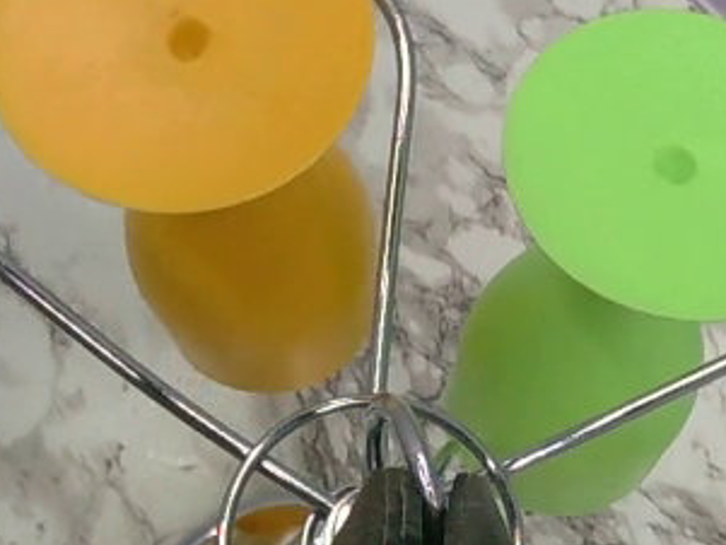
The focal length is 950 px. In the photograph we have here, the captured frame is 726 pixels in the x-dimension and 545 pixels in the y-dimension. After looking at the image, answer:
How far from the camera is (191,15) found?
19.8cm

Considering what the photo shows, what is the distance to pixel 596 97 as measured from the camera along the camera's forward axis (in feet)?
0.66

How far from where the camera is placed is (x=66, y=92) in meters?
0.19

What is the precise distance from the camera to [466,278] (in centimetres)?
55.4

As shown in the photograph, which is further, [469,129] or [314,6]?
[469,129]

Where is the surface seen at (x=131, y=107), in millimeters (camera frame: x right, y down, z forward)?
(-43, -31, 188)

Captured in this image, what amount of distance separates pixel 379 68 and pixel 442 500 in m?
0.52

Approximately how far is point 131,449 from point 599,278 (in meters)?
0.37

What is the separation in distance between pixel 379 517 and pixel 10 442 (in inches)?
16.61

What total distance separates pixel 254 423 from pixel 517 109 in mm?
342

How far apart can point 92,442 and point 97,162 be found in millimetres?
342

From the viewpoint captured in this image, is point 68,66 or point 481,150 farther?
point 481,150

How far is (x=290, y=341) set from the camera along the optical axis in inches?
10.96

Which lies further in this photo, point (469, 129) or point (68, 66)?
point (469, 129)

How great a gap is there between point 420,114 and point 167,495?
0.28m

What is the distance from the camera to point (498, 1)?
25.50 inches

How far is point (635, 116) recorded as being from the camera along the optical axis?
19.9 cm

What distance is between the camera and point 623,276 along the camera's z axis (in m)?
0.18

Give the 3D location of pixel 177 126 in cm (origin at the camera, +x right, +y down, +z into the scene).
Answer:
(-3.4, -2.7, 18.6)

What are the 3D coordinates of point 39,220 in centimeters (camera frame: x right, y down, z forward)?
(-17.6, -2.7, 54.7)

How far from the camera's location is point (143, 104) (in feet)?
0.62
